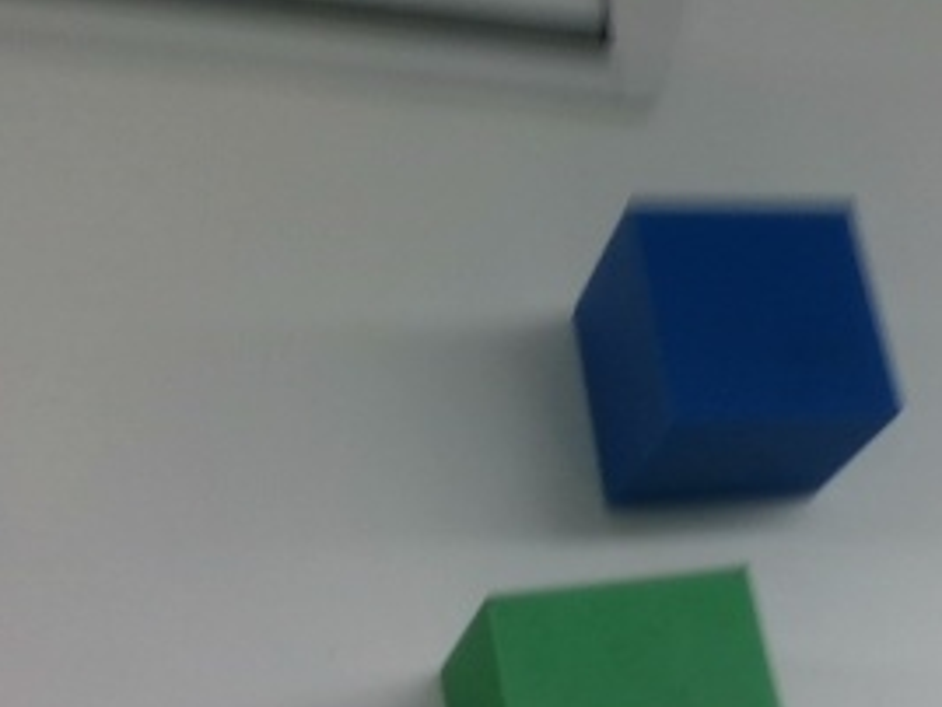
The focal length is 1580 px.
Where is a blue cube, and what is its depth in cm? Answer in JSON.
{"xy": [730, 330], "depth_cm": 29.6}
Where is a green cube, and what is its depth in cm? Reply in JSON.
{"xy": [614, 705], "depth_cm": 26.9}
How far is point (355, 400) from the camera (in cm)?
32.4
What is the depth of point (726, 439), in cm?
29.9
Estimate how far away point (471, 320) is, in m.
0.336
